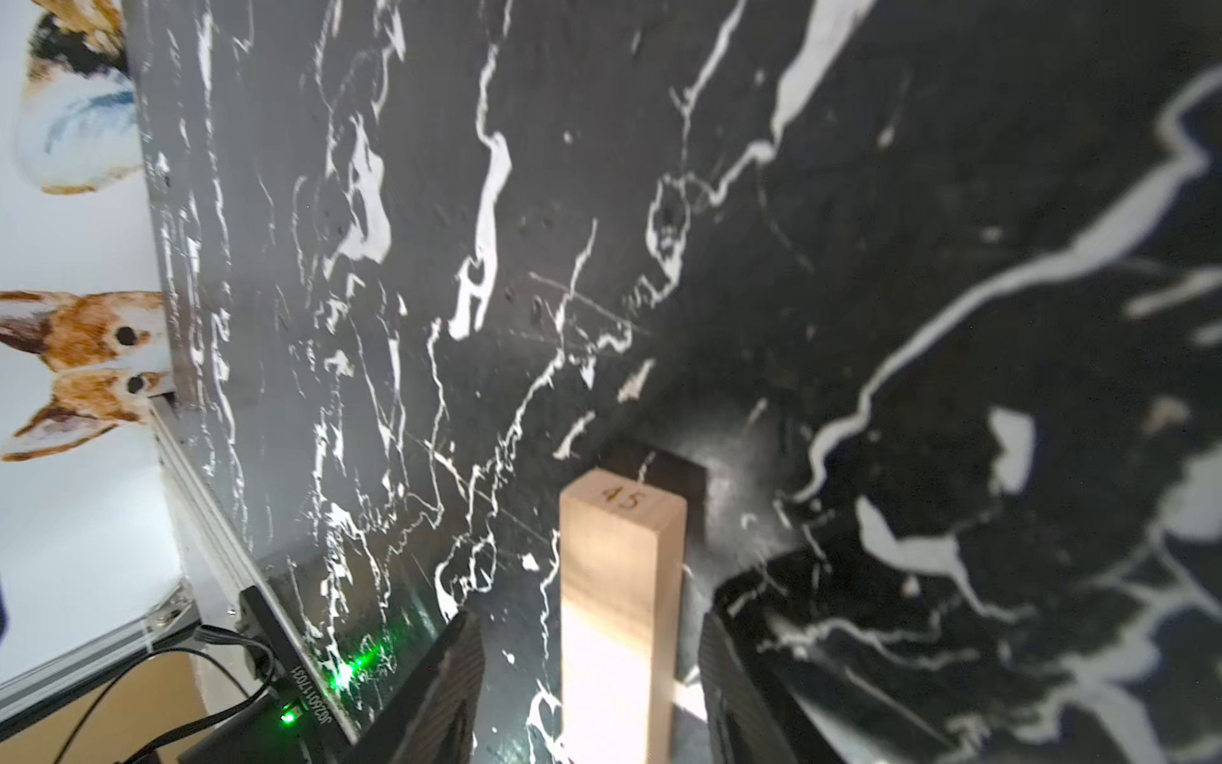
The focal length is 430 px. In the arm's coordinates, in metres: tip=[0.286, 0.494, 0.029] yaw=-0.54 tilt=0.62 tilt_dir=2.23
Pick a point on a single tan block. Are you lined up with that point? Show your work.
Single tan block: pixel (621, 596)
Going straight down, the gripper lands at: (596, 630)
Error right in the picture ≈ 0.008 m
Error up in the picture ≈ 0.014 m
Picture right, in the arm's axes = (cos(yaw), sin(yaw)) = (cos(-0.54), sin(-0.54)) = (0.858, -0.514)
Picture up, in the arm's axes = (-sin(yaw), cos(yaw)) = (0.514, 0.858)
Move = error right × picture right + error up × picture up = 0.008 × (0.858, -0.514) + 0.014 × (0.514, 0.858) = (0.014, 0.008) m
Goal = tip + move = (0.286, 0.494) + (0.014, 0.008) = (0.300, 0.502) m
Distance to move = √(0.014² + 0.008²) = 0.016 m
Lined up (within 0.02 m)? 0.016 < 0.02, so yes
